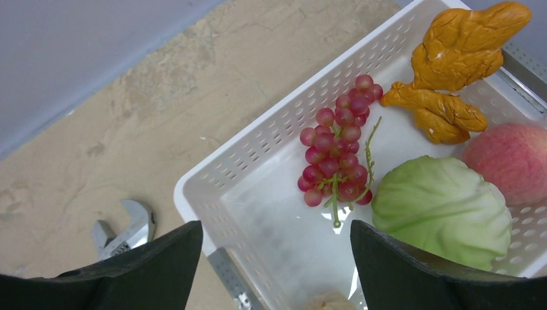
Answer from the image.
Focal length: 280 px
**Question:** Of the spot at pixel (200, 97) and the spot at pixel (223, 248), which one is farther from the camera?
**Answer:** the spot at pixel (200, 97)

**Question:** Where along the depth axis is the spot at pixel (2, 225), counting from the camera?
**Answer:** about 33.0 centimeters

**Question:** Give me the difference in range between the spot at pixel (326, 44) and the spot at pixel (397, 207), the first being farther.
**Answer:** about 12.4 centimeters

